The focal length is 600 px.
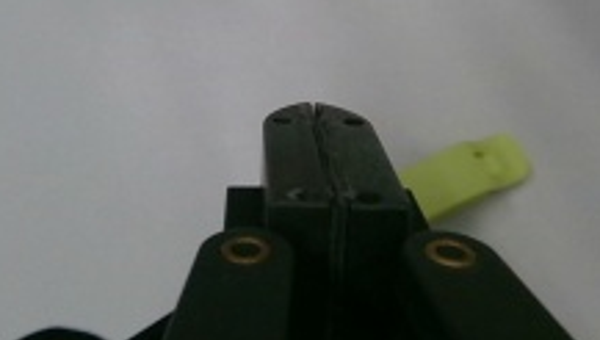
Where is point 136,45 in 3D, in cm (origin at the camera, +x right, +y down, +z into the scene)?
(-4.8, -3.7, 17.2)

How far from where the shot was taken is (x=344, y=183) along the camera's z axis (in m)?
0.08

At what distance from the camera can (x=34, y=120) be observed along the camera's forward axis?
167mm

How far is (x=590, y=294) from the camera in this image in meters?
0.14

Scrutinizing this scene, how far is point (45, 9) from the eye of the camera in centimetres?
17.9

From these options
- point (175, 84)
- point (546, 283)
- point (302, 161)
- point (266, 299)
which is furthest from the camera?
point (175, 84)

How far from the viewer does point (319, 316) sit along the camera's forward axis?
78 millimetres

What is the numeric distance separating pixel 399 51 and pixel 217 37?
5.2 cm

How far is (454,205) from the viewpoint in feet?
0.47

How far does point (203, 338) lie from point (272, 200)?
0.02 m

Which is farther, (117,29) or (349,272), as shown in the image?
(117,29)

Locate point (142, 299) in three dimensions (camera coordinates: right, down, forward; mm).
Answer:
(-39, 32, 150)

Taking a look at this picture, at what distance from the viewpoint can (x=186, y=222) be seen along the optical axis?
155 mm

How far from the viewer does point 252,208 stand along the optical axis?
0.09 metres

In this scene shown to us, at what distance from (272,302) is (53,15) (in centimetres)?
15.1

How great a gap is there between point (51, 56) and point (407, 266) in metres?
0.14

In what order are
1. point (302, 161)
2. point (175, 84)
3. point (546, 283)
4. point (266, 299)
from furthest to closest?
1. point (175, 84)
2. point (546, 283)
3. point (302, 161)
4. point (266, 299)

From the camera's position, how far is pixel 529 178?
15.2 centimetres

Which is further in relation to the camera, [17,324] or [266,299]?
[17,324]

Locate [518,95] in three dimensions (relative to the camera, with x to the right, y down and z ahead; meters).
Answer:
(0.056, -0.019, 0.158)

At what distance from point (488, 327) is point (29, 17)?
16.8 cm

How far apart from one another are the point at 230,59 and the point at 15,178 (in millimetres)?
69
